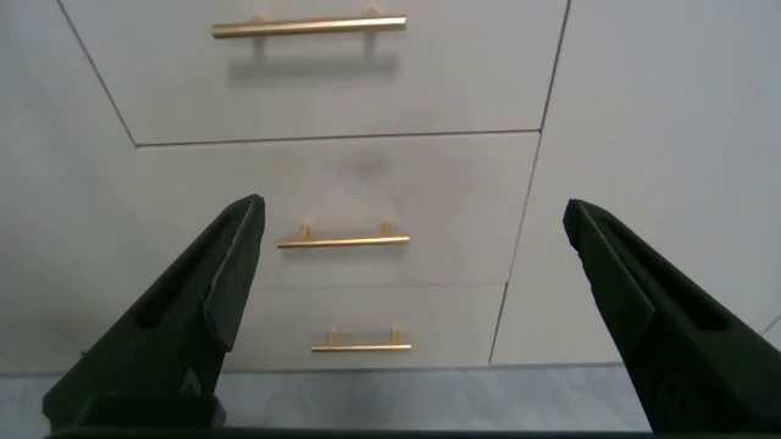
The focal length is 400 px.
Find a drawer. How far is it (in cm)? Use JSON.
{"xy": [452, 74], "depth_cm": 32.9}
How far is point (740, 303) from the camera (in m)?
0.556
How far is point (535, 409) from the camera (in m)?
0.679
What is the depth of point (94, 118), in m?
0.357
